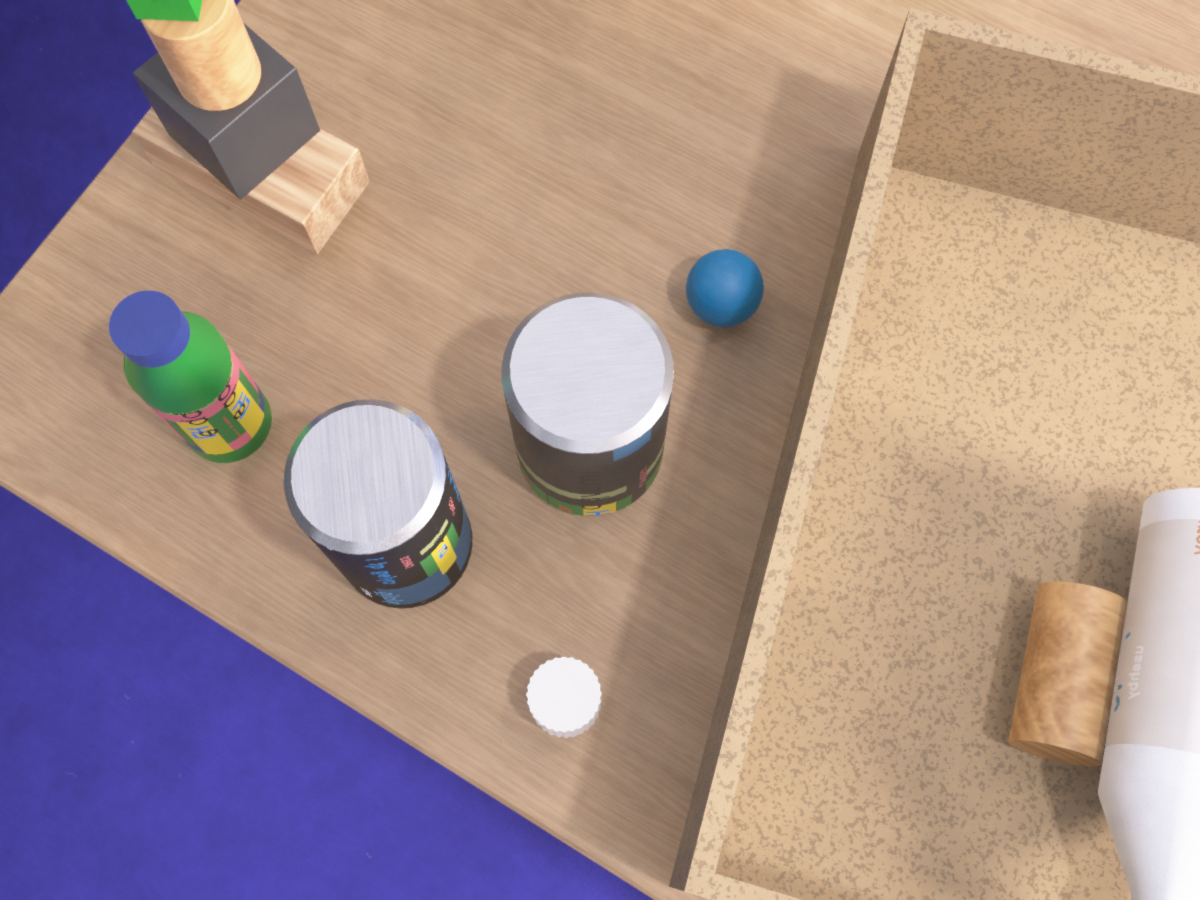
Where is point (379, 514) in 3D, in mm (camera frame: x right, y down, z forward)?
(-88, 26, 513)

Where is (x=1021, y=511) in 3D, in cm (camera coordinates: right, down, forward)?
(20.9, 3.1, 63.6)

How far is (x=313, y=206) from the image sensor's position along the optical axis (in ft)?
2.14

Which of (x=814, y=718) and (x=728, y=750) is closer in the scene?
(x=728, y=750)

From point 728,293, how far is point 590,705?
21.2 centimetres

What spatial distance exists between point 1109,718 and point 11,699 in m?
1.19

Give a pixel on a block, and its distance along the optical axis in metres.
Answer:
(239, 129), 0.613 metres

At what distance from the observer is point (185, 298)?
67.6 centimetres

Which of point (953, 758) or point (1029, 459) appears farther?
point (1029, 459)

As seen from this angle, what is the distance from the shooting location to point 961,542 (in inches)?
24.83

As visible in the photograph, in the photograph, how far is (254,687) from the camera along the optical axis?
1380mm

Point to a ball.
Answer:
(724, 288)

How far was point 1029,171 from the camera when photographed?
2.178 ft

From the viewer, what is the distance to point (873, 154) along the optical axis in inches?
22.25

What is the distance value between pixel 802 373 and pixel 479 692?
0.745ft

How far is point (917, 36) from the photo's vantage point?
22.99 inches

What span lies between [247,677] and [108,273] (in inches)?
31.10

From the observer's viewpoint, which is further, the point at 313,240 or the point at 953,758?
the point at 313,240

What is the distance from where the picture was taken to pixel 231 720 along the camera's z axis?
1.37m
